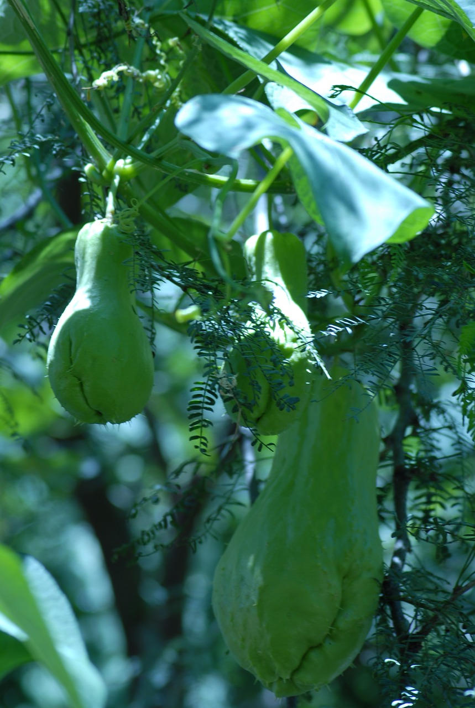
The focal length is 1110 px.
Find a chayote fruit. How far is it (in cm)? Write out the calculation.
Location: (308, 548)
Edges: (275, 692), (340, 372)
Size in the image = sqrt((340 - 275)^2 + (692 - 372)^2) = 327 px
True size: about 18.1 cm
Depth = focal length * true size / size in the image = 1110 * 18.1 / 327 = 61.4 cm
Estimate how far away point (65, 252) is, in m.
0.738
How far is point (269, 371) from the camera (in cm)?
56.0
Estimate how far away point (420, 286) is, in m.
0.647
